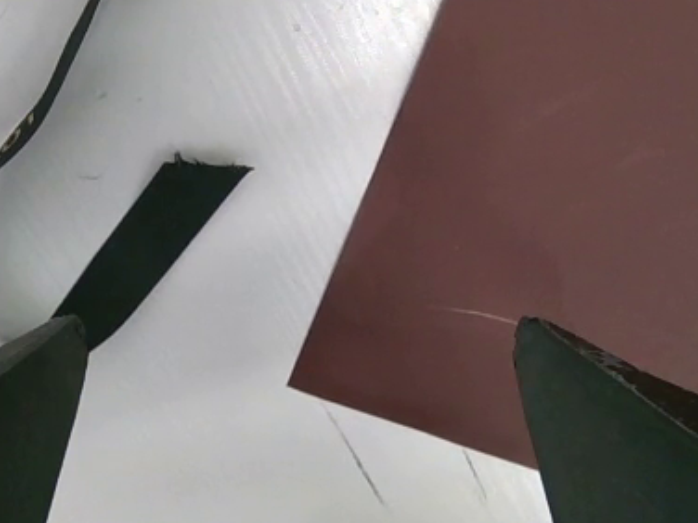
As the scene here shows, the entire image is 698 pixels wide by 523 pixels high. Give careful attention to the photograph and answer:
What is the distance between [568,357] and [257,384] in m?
0.18

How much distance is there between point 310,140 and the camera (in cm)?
25.5

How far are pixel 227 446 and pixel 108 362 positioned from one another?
0.06 meters

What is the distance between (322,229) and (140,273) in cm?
6.8

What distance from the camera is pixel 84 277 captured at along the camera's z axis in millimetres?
268

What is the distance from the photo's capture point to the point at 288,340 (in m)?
0.28

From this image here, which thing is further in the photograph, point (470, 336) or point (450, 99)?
point (470, 336)

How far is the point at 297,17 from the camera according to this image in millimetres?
241

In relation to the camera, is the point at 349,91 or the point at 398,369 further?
the point at 398,369

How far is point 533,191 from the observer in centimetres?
26.3

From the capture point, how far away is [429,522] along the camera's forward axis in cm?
31.5

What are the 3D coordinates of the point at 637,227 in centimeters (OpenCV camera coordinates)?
(9.9, -1.2, 26.8)

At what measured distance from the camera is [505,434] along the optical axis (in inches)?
11.76

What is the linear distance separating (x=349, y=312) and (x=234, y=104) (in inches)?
3.38

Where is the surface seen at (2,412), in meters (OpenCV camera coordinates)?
(-0.053, 0.023, 0.110)

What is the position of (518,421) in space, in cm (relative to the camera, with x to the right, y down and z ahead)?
(6.4, 6.2, 29.6)

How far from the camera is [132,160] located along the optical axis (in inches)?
10.02

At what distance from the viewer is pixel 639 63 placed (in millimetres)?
248

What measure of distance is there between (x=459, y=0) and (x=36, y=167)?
0.15 m

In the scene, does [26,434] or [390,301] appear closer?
[26,434]

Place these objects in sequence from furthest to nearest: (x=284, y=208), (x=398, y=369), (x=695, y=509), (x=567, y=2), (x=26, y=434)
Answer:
(x=398, y=369) > (x=284, y=208) > (x=567, y=2) > (x=26, y=434) > (x=695, y=509)

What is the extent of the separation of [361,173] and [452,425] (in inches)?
4.23

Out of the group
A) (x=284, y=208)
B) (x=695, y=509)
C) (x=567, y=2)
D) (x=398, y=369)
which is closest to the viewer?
(x=695, y=509)
